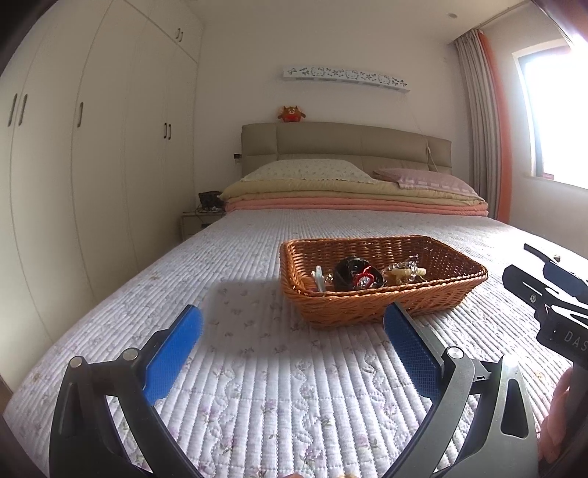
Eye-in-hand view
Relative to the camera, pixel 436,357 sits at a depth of 6 centimeters.
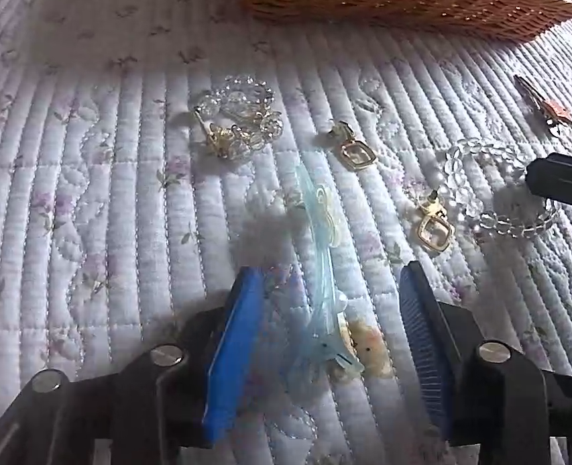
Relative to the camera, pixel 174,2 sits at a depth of 21 centimeters.
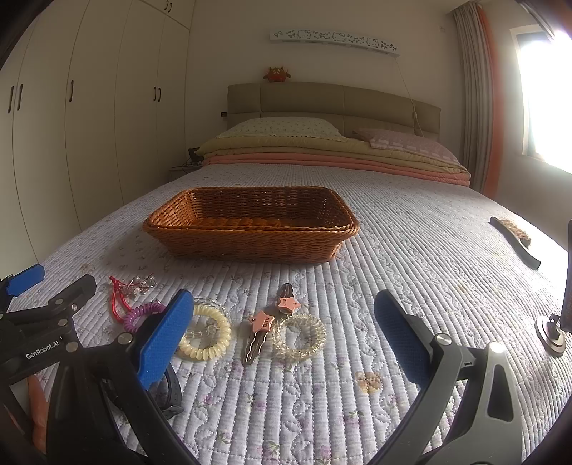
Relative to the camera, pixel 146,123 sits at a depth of 127 centimeters.
